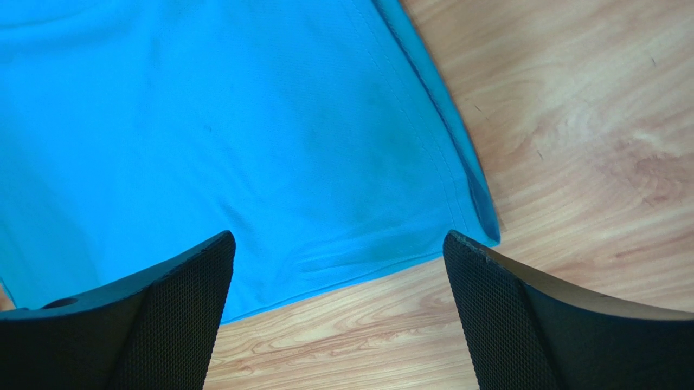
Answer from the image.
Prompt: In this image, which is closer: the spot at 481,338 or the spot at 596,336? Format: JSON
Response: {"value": "spot at 596,336"}

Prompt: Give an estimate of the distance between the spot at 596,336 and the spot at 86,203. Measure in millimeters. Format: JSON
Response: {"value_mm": 418}

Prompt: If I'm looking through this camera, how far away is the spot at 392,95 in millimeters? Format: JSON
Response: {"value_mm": 204}

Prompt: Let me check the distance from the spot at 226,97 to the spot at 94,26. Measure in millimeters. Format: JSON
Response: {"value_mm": 131}

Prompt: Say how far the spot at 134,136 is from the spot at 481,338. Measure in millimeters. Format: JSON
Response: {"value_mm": 301}

